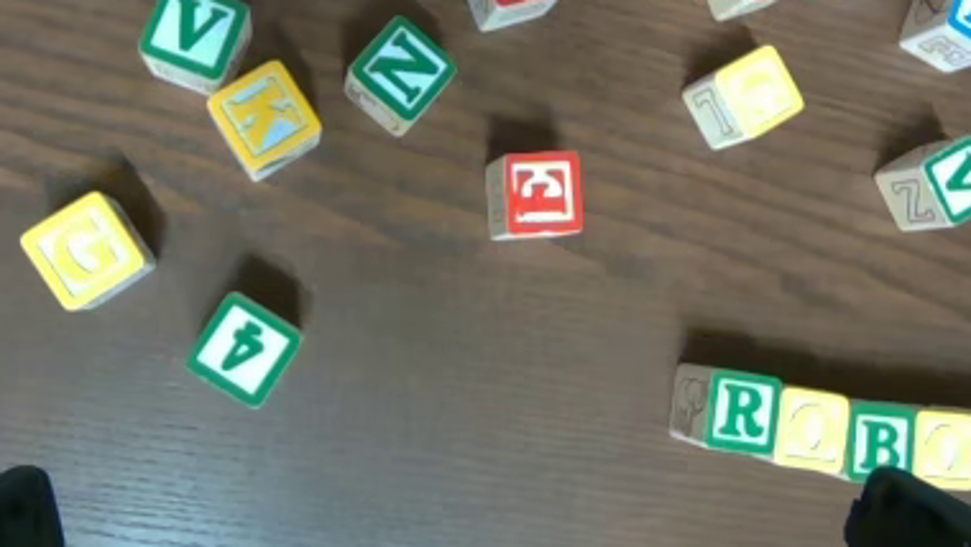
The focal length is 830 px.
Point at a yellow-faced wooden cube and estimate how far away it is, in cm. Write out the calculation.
Position in the image: (88, 251)
Edges: (44, 280), (129, 224)
Size in the image = sqrt((129 - 44)**2 + (280 - 224)**2) = 102 px
Actual size ~ 3.3 cm
Depth = focal length * actual size / size in the image = 830 * 3.3 / 102 = 26.9 cm
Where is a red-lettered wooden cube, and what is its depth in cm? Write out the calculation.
Position in the image: (535, 180)
Edges: (489, 198), (581, 192)
Size in the image = sqrt((581 - 489)**2 + (198 - 192)**2) = 92 px
Actual size ~ 3.4 cm
Depth = focal length * actual size / size in the image = 830 * 3.4 / 92 = 30.7 cm
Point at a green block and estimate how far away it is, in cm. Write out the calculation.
Position in the image: (246, 348)
Edges: (222, 387), (268, 313)
Size in the image = sqrt((268 - 222)**2 + (387 - 313)**2) = 87 px
Actual size ~ 2.9 cm
Depth = focal length * actual size / size in the image = 830 * 2.9 / 87 = 27.7 cm
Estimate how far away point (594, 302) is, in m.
0.34
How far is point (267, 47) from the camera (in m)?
0.32
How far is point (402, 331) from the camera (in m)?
0.33
